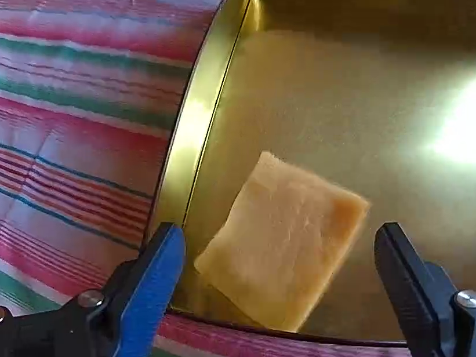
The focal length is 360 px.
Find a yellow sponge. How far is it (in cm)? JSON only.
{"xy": [287, 243], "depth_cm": 14.8}
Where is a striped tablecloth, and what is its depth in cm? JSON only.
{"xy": [26, 75], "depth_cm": 23.8}
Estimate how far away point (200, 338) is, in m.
0.15
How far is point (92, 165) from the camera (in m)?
0.20
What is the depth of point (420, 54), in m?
0.27
